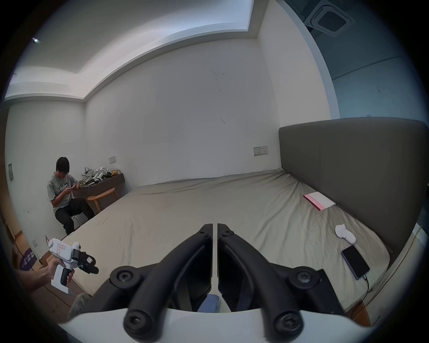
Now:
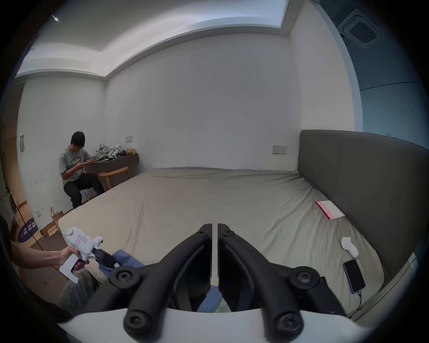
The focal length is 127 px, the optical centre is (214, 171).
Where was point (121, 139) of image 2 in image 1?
[105, 160]
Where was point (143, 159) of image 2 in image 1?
[129, 178]
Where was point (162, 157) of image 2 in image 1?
[146, 174]
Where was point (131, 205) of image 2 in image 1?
[121, 226]
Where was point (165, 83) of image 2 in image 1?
[141, 100]
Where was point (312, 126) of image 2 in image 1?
[290, 122]
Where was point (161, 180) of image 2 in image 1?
[148, 197]
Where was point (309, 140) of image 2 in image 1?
[289, 136]
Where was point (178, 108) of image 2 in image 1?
[156, 124]
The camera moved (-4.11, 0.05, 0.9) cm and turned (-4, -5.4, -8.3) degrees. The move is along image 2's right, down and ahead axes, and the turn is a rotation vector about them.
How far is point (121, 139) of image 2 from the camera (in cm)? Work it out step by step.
Match in image 1: (105, 160)
Lens distortion: too large to triangulate
Depth by eye ≈ 176.1 cm
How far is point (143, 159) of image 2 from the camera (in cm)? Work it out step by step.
Match in image 1: (129, 178)
Lens distortion: too large to triangulate
Depth by eye ≈ 175.9 cm
